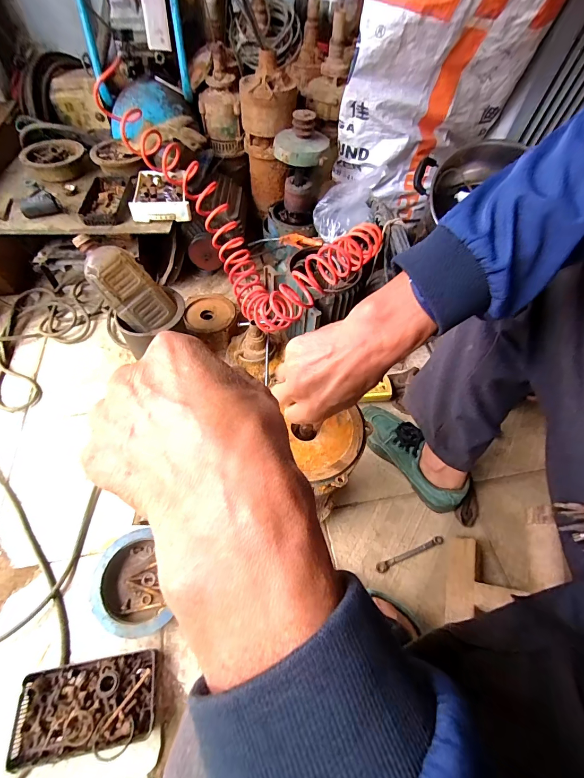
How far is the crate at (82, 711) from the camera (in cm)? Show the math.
Edges: (6, 771), (157, 652)
Real size parallel to the image plane ≈ 27.7 cm
Size in pixels = sqrt((157 - 6)^2 + (771 - 652)^2) = 192 px
Focal length ≈ 340 px
Distance from the camera = focal length * real size / size in pixels = 340 * 27.7 / 192 = 49.1 cm
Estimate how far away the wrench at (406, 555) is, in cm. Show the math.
Edges: (376, 570), (443, 537)
Real size parallel to the image plane ≈ 13.9 cm
Size in pixels = sqrt((443 - 376)^2 + (570 - 537)^2) = 75 px
Distance from the camera = focal length * real size / size in pixels = 340 * 13.9 / 75 = 63.0 cm
